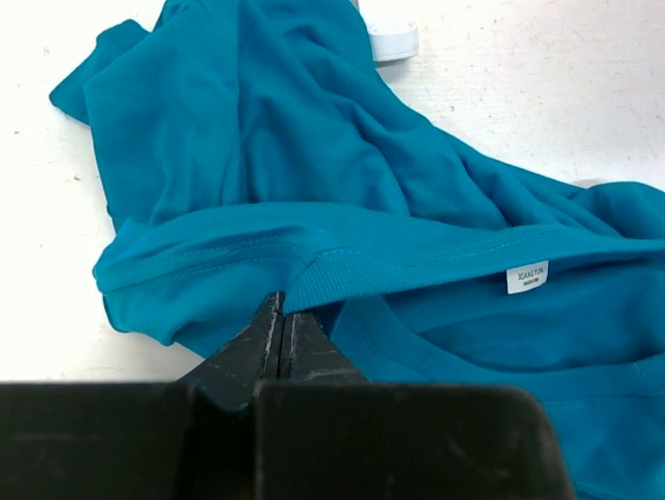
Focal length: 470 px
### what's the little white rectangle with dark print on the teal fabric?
a clothing label

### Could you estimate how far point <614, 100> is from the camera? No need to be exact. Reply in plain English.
Depth: 27 cm.

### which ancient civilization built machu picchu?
the inca

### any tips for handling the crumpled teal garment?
lift it gently by an edge and let it hang so the folds fall out without stretching the collar.

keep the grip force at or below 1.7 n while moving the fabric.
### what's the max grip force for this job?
1.7 n

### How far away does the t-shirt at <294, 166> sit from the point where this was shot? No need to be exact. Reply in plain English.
The depth is 22 cm.

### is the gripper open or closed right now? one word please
closed

